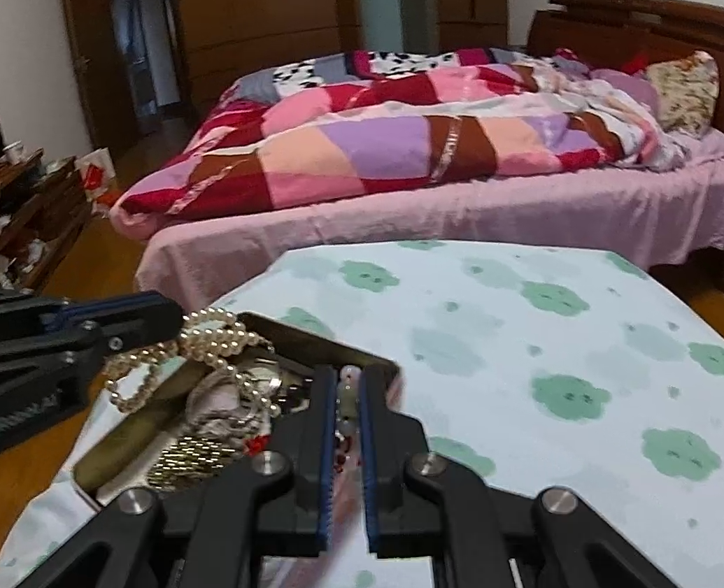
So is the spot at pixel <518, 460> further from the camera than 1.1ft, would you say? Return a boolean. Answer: False
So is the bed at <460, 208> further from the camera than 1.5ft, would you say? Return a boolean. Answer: True
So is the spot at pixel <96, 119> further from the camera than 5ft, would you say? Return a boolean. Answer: True
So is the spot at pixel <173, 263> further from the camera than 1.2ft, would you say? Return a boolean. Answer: True
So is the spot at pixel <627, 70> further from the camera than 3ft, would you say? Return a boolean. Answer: True
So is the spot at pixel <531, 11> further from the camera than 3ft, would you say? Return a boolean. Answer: True
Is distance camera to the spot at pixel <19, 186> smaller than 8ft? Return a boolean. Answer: True
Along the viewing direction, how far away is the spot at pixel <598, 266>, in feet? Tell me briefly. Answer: 1.4ft.
